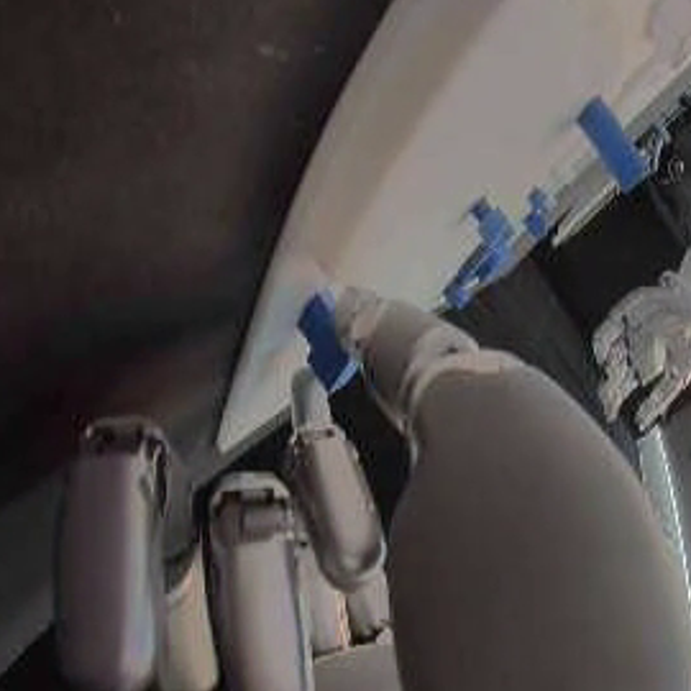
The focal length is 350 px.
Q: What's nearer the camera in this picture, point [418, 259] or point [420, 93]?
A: point [420, 93]
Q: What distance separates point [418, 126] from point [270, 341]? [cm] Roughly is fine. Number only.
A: 9
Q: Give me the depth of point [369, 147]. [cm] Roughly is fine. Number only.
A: 8
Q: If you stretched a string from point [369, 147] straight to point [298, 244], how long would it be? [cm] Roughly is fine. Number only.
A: 3
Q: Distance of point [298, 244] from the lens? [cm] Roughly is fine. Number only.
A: 10
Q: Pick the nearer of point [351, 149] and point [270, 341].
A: point [351, 149]
